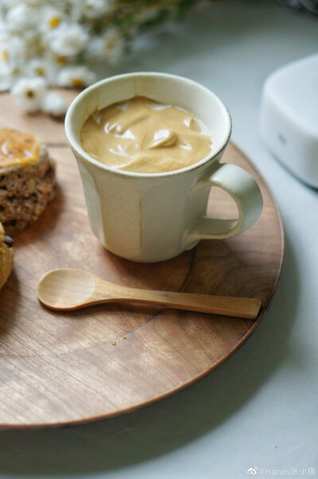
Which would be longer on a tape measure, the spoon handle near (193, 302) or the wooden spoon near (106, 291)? wooden spoon
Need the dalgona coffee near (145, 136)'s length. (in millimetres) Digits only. 74
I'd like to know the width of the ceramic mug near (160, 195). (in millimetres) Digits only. 87
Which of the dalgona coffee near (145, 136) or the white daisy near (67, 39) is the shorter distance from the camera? dalgona coffee
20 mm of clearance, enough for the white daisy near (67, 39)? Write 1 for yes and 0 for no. 0
